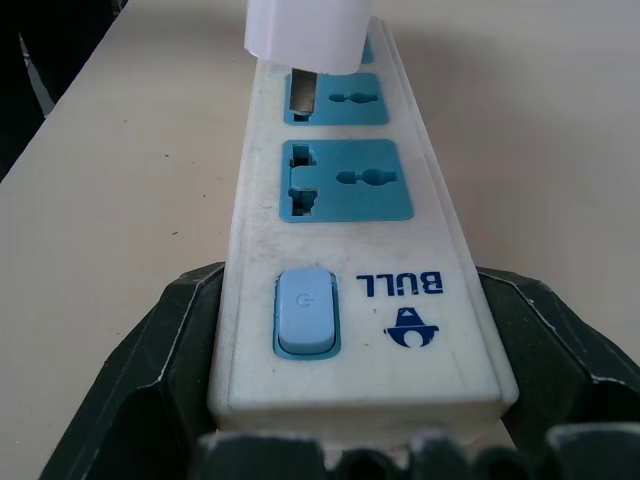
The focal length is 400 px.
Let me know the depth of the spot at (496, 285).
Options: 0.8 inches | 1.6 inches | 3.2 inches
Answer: 3.2 inches
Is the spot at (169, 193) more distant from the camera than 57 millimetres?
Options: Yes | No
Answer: Yes
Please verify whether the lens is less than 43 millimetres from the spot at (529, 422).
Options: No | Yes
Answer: No
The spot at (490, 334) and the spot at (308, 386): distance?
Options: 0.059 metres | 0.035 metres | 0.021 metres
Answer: 0.035 metres
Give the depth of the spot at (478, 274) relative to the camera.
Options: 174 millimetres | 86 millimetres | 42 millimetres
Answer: 86 millimetres
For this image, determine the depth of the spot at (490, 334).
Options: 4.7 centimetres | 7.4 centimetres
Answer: 7.4 centimetres
